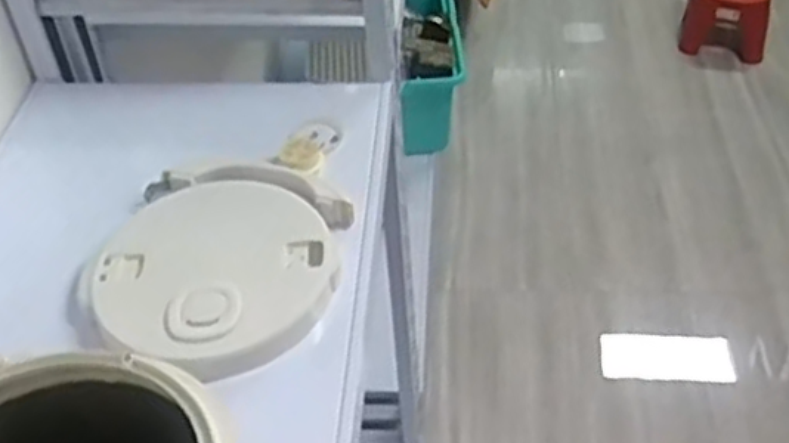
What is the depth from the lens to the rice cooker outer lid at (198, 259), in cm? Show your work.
Opposite edges: (79, 276), (339, 276)
True size parallel to the image plane ≈ 23.3 cm
Size in the image = 339 - 79 = 260 px
Focal length ≈ 910 px
Distance from the camera = focal length × true size / size in the image = 910 × 23.3 / 260 = 81.5 cm
